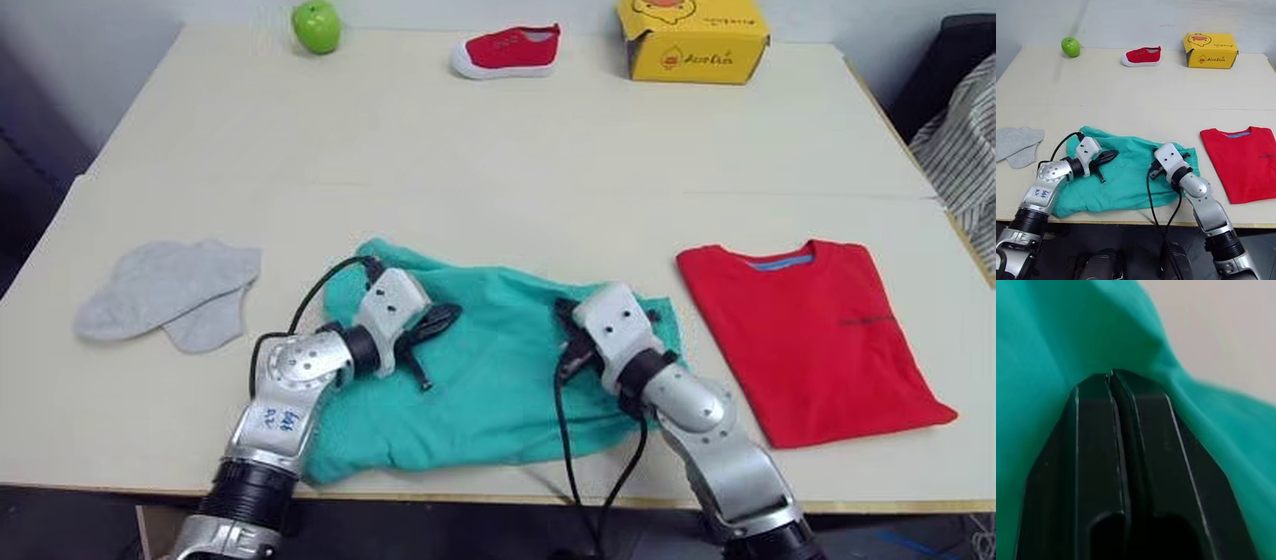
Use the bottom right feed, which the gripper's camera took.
Seen from the camera, of the spot at pixel (x=1130, y=476) and the waistband at (x=1089, y=313) the further one is the waistband at (x=1089, y=313).
The distance from the camera to the spot at pixel (x=1120, y=434) comes out to 0.069 m.
From the viewpoint of this photo, the spot at pixel (x=1272, y=557) is 0.077 m away.
The camera is separated from the spot at pixel (x=1002, y=321) by 0.095 m.
Looking through the camera, the spot at pixel (x=1266, y=451) is about 0.095 m away.
